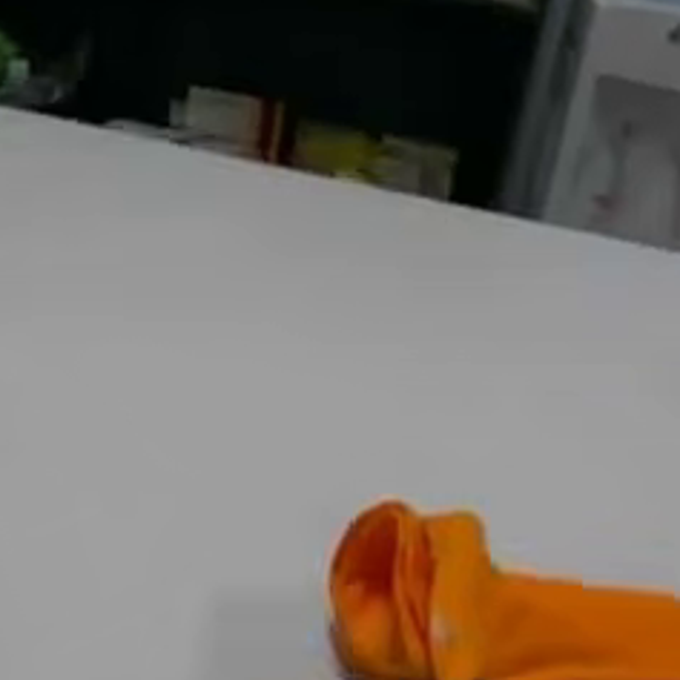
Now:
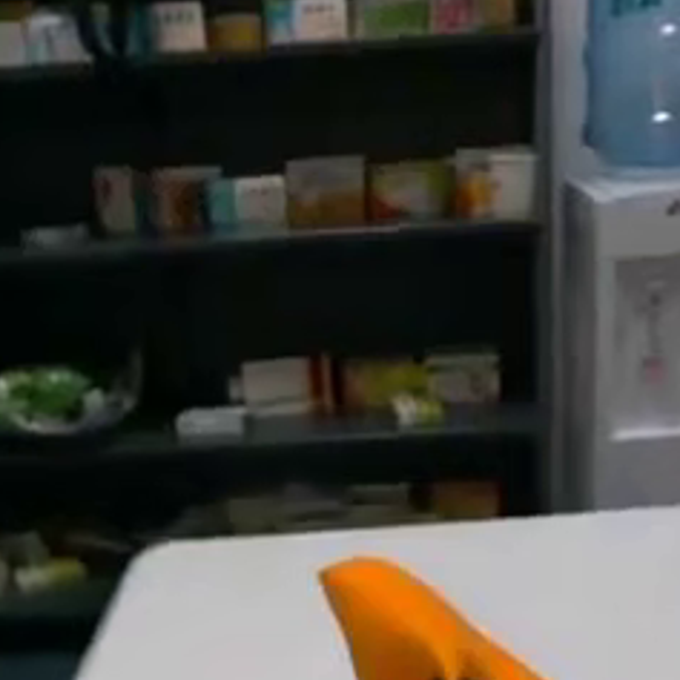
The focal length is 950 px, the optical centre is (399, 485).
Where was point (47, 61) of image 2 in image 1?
out of view
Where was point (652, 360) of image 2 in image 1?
[608, 198]
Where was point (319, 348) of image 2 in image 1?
[277, 94]
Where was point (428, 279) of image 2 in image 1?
[411, 55]
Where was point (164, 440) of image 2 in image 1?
hidden
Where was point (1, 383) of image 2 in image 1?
out of view
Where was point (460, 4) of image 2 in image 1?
out of view
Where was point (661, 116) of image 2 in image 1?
out of view
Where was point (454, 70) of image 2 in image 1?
out of view
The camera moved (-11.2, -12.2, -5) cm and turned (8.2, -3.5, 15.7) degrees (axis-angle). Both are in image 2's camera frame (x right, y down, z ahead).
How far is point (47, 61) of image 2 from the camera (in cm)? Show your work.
In image 1: out of view, so can't triangulate
Depth by eye ≈ 160.8 cm
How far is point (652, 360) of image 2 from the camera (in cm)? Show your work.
In image 1: (608, 198)
Lens distortion: small
Without the rotation = (608, 198) rotated by (-8.2, 3.5, -15.7) degrees = (595, 285)
Shift in y = 285 - 360 = -75 px
Pixels from centre = 285 - 485 = -200 px
Depth = (focal length * move down - pixels from centre * move ahead) / shift = (950 * (-12.2) - (-200) * (-5)) / (-75) = (-11590 - 1000) / (-75) = -12590 / (-75) = 167.9 cm
